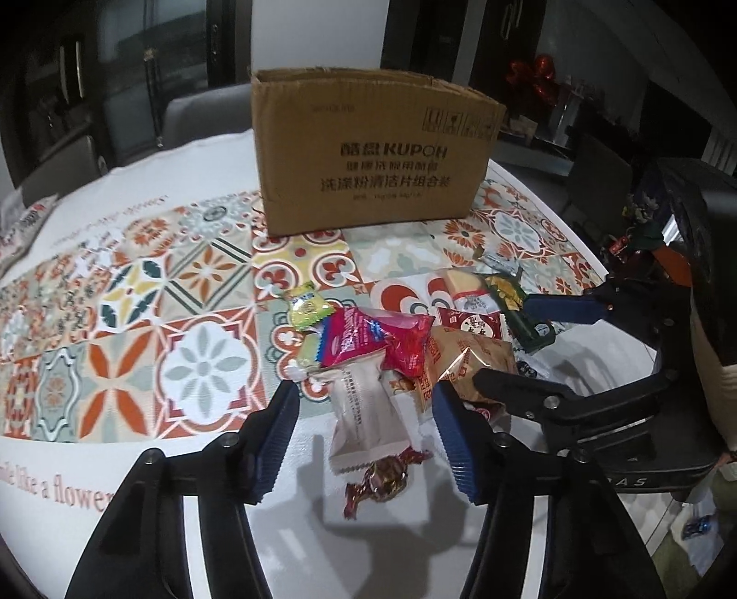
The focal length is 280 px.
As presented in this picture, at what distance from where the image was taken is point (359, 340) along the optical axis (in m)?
0.18

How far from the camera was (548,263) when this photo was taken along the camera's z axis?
294 millimetres

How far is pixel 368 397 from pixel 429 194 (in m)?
0.22

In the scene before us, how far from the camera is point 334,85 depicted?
0.508 feet

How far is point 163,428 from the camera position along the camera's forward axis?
146 mm

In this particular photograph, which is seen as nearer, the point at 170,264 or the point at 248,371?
the point at 248,371

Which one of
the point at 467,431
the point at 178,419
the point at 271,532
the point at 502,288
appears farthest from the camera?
the point at 502,288

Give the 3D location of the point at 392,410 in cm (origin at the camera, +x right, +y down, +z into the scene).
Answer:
(1.6, 5.8, 16.2)

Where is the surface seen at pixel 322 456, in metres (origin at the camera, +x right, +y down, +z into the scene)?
(-0.026, 0.086, 0.154)

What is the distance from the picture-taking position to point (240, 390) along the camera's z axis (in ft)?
0.57

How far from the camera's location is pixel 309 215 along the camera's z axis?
9.91 inches

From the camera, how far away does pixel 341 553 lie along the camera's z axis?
0.389 feet

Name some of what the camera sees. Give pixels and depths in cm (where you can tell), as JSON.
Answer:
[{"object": "open brown cardboard box", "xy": [376, 152], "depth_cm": 21.5}, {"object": "patterned tile runner", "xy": [137, 300], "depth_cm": 20.4}, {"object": "white wrapped cake", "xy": [363, 409], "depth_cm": 15.2}, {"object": "foil candy", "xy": [382, 479], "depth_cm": 13.4}, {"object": "table", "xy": [57, 530]}]

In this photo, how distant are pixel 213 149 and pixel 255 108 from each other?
0.38 meters

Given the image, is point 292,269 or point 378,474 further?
point 292,269

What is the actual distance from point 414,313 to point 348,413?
0.350ft

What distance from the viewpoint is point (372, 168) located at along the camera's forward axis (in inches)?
8.98

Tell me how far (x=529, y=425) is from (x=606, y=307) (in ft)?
0.34
